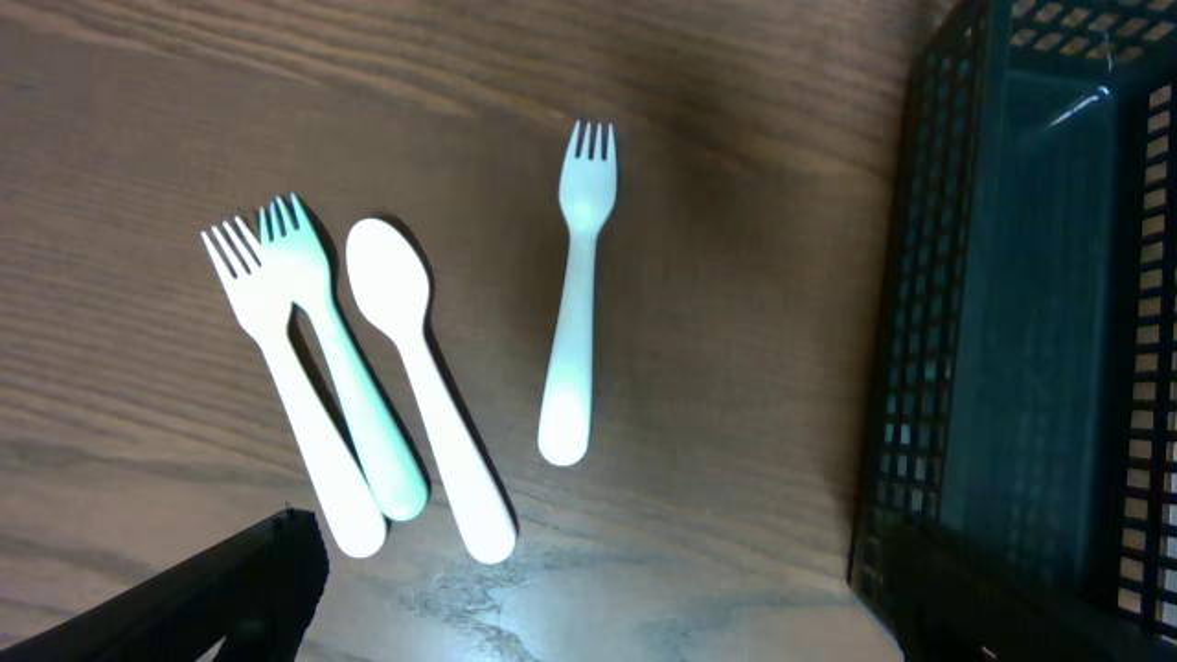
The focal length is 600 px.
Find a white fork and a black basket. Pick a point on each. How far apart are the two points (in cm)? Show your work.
White fork: pixel (591, 159), depth: about 28.0 cm
Black basket: pixel (1019, 456), depth: about 26.7 cm
Gap in the image plane: about 23.7 cm
Depth gap = 28.0 - 26.7 = 1.3 cm
Distance = sqrt(gap in the image plane^2 + depth gap^2) = sqrt(23.7^2 + 1.3^2) = 23.7 cm
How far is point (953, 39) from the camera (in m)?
0.248
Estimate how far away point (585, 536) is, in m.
0.262
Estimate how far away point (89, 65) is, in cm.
28.9
